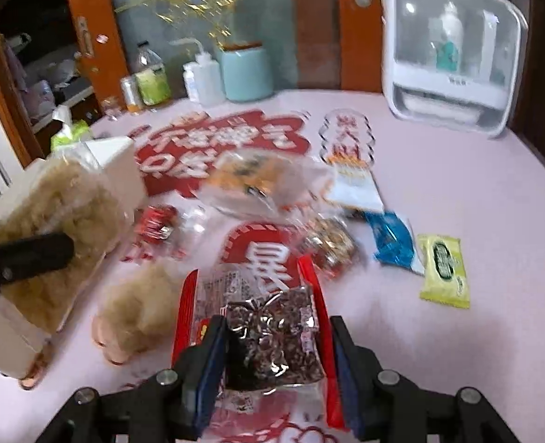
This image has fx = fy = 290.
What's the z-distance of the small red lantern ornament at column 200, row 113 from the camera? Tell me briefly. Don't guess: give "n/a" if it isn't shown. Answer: n/a
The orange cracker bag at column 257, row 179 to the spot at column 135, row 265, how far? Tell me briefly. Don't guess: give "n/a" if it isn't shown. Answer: Just about 14.2 cm.
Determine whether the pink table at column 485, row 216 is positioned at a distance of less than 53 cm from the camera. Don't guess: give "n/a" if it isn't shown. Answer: Yes.
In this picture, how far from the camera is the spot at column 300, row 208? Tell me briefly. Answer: Roughly 28.2 cm.
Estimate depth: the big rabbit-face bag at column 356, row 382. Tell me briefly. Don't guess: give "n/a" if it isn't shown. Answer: n/a
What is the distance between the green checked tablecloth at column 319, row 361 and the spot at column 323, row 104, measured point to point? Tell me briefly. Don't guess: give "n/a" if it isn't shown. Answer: n/a
